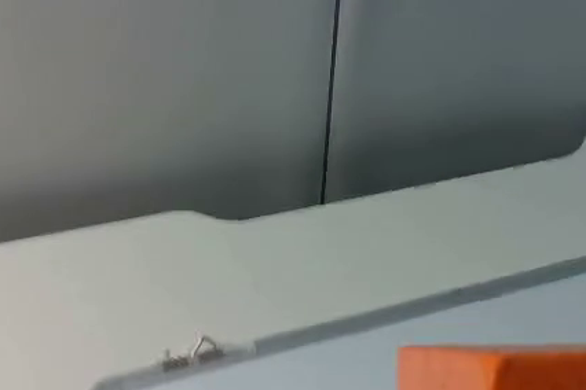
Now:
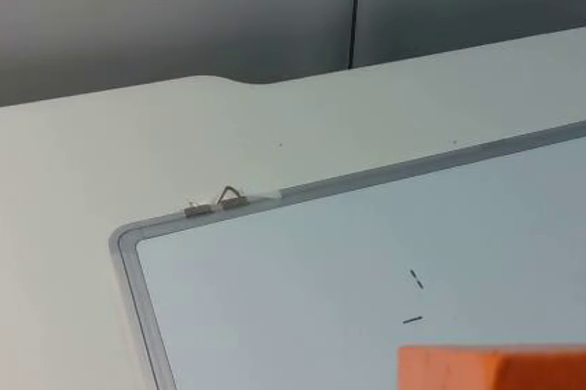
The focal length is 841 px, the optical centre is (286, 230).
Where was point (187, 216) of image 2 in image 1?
[165, 369]
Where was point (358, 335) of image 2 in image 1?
out of view
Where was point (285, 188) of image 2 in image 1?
[259, 338]
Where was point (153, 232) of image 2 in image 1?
[131, 386]
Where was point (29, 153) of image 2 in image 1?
[10, 299]
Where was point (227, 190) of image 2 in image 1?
[204, 340]
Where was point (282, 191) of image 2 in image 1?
[256, 342]
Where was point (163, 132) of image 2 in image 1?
[142, 275]
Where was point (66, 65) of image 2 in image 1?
[48, 200]
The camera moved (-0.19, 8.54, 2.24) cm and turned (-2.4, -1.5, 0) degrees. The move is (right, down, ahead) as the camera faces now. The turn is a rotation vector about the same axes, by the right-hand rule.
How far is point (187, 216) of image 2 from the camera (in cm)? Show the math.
In image 1: (165, 369)
Lens distortion: small
Corrected for the turn = (165, 369) rotated by (2.4, 1.5, 0) degrees = (188, 333)
Shift in y = 333 − 216 = 117 px
Pixels from centre = 333 − 230 = 103 px
Depth = (focal length × move down − pixels from centre × move ahead) ÷ shift = (841 × 8.54 − 103 × 2.24) ÷ 117 = (7182.14 − 230.72) ÷ 117 = 6951.42 ÷ 117 = 59.4 cm
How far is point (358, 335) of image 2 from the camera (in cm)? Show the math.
In image 1: out of view, so can't triangulate
Depth ≈ 52.2 cm
